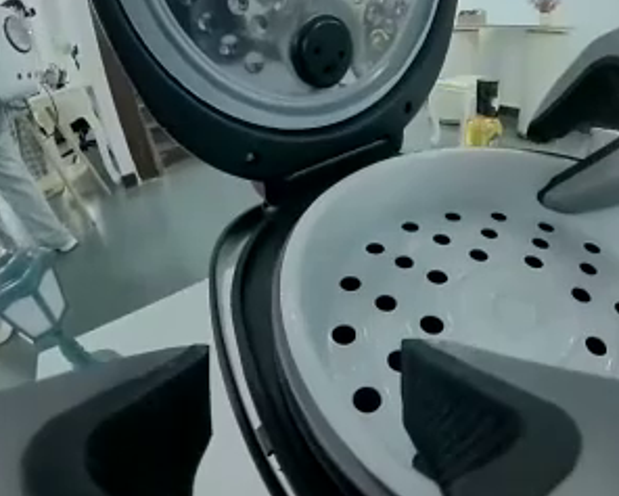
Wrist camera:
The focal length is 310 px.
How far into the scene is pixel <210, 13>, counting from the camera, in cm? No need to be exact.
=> 12 centimetres
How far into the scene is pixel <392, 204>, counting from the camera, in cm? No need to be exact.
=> 16 centimetres
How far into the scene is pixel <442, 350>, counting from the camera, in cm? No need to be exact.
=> 8 centimetres
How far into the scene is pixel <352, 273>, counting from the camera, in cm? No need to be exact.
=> 15 centimetres
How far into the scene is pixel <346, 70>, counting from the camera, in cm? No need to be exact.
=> 19 centimetres
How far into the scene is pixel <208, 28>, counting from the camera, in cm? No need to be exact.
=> 13 centimetres
